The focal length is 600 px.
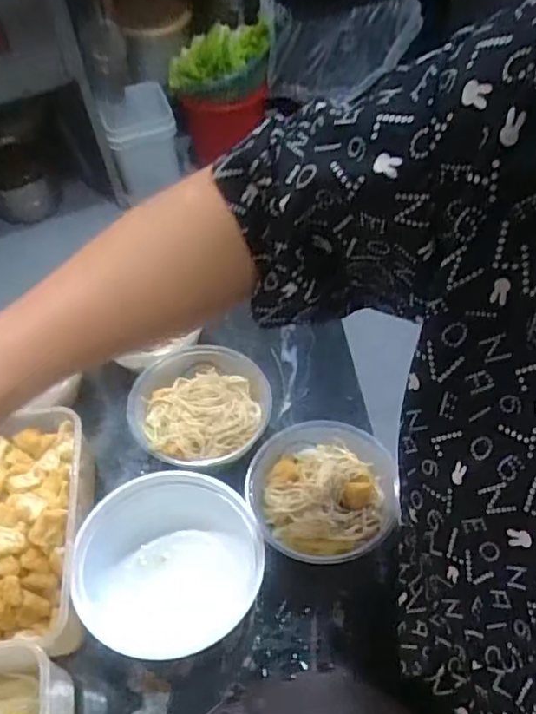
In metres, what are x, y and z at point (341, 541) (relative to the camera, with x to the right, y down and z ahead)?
(0.068, 0.170, 0.528)

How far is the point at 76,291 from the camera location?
0.349 m

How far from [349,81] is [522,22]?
1610 millimetres

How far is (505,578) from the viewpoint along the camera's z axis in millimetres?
297

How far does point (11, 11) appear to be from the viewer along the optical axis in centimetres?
130.7

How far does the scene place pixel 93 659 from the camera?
0.523 meters

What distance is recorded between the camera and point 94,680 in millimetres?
513

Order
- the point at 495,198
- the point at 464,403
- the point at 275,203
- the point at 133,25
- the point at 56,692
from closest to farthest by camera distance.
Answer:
1. the point at 495,198
2. the point at 464,403
3. the point at 275,203
4. the point at 56,692
5. the point at 133,25

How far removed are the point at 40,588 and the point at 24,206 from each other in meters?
1.550

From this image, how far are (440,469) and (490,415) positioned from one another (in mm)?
44

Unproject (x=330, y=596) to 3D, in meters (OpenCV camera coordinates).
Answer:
(0.061, 0.232, 0.546)

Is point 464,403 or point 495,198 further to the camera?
point 464,403

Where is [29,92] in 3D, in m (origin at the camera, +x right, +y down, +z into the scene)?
(-0.547, -0.590, 1.535)

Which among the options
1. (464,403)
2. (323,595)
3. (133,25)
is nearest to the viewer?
(464,403)

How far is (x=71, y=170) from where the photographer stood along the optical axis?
1.757 meters

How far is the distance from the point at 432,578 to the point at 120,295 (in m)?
0.252

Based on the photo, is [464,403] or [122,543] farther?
[122,543]

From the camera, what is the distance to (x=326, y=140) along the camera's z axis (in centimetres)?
31.6

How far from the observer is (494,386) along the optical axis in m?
0.289

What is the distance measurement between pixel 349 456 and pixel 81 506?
10.61 inches

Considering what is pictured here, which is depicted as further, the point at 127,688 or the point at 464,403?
the point at 127,688

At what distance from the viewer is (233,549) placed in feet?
1.831

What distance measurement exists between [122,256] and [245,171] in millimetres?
84
